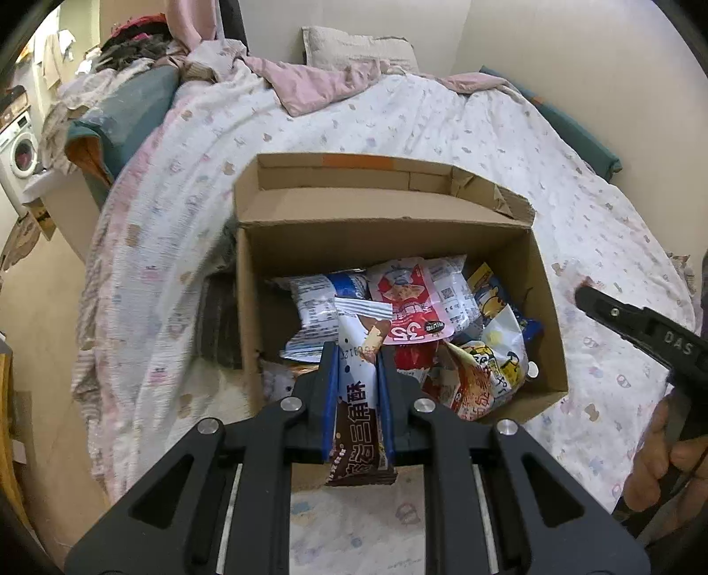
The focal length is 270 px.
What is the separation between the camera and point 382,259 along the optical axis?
267 mm

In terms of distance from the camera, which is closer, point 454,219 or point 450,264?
point 454,219

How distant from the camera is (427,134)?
558 mm

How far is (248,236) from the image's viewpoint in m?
0.185

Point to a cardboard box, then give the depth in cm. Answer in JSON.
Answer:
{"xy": [390, 210], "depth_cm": 22.2}

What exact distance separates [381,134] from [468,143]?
244 millimetres

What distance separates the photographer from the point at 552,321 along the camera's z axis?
222 millimetres

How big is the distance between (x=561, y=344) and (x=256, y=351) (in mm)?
278

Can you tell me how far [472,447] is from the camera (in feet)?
0.199

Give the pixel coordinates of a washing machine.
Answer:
[20, 153]

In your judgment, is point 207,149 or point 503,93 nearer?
point 207,149

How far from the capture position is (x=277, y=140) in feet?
1.442

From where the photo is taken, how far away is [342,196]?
273 mm

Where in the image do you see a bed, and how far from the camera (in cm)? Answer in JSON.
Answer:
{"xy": [443, 133], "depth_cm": 58.7}

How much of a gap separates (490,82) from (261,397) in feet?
4.386

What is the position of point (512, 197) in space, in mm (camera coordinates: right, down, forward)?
(188, -103, 277)

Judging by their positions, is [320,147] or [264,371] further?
[320,147]

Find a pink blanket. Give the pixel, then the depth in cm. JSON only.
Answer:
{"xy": [310, 86], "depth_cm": 61.0}

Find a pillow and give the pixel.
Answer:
[359,47]

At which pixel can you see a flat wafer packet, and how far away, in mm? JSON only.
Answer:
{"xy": [359, 389], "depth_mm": 102}

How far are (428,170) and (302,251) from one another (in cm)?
25.7

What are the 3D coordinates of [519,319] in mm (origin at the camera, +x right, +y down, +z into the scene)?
(175, 37, 251)

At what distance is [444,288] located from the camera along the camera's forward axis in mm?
237
